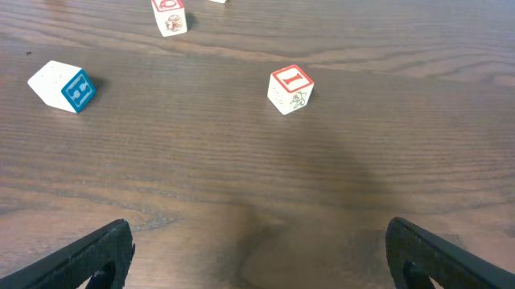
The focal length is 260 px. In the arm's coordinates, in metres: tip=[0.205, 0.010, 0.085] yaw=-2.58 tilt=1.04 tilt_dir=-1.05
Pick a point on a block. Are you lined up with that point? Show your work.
Block: at (61, 84)
Where the gripper would land if lowered straight down: (245, 277)
Error right in the picture ≈ -0.156 m
Error up in the picture ≈ 0.135 m
Picture right, in the arm's axes = (cos(yaw), sin(yaw)) = (cos(-2.58), sin(-2.58)) = (-0.846, -0.533)
Picture up, in the arm's axes = (-sin(yaw), cos(yaw)) = (0.533, -0.846)
Move = error right × picture right + error up × picture up = -0.156 × (-0.846, -0.533) + 0.135 × (0.533, -0.846) = (0.204, -0.031) m
Goal = tip + move = (0.205, 0.010) + (0.204, -0.031) = (0.409, -0.021) m
Length of the move = √(0.204² + (-0.031)²) = 0.206 m
Lined up (within 0.02 m)? 0.206 ≥ 0.02, so no
